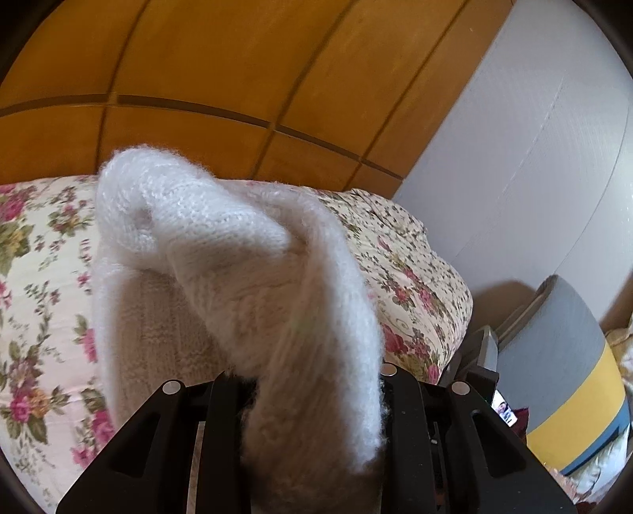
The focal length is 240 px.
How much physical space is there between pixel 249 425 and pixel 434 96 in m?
1.059

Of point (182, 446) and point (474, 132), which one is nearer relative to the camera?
point (182, 446)

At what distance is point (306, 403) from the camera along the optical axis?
6.5 centimetres

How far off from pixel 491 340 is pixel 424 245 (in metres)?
0.460

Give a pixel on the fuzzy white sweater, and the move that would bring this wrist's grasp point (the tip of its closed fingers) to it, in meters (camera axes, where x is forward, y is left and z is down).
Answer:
(222, 253), offset (-0.031, 0.040, -0.039)

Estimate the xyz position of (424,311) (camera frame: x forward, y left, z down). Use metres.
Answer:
(0.491, -0.236, 0.104)

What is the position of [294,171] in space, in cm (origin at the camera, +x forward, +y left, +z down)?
(63.3, 6.1, -25.1)

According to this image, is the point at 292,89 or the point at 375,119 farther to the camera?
the point at 375,119

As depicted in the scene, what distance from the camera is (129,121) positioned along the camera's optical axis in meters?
0.275

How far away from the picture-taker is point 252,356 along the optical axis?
8.3 cm

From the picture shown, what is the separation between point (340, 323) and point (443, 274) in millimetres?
796

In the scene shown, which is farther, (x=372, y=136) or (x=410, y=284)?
(x=372, y=136)

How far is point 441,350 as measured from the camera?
1.374 ft

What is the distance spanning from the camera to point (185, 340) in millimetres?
108

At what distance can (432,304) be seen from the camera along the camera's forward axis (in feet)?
1.746

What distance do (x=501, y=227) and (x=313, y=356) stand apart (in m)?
1.088

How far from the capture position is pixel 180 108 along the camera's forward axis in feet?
1.074

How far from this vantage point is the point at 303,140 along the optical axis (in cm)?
57.0
